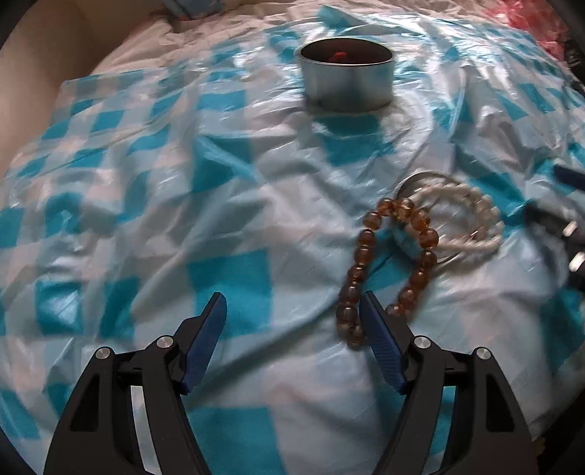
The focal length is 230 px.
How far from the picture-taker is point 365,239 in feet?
0.425

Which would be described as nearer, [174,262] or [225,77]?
[174,262]

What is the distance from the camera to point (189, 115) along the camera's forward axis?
0.723ft

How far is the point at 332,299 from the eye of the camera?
0.122 meters

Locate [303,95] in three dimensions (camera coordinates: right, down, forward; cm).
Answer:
(1.2, -14.5, 20.6)

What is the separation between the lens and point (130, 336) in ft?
0.453

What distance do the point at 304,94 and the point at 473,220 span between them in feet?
0.641

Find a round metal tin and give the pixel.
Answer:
[347,79]

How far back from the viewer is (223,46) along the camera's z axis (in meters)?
0.345

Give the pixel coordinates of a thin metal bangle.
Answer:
(417,179)

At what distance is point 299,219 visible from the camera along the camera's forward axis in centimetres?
15.2

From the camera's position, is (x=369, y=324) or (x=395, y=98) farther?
(x=395, y=98)

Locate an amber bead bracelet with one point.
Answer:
(362, 266)

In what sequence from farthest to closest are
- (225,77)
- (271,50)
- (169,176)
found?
(271,50) → (225,77) → (169,176)

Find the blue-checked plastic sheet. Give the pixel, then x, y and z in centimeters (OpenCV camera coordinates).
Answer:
[142, 202], at (-13.3, -3.1, 17.2)

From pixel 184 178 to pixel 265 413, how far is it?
17.5 cm

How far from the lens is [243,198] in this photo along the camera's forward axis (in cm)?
15.4

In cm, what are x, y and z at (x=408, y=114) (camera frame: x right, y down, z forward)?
(10.9, -11.5, 17.5)

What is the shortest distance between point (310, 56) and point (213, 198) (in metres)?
0.187

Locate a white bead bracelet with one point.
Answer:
[480, 221]

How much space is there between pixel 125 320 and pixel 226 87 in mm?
284

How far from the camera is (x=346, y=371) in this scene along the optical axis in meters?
0.100
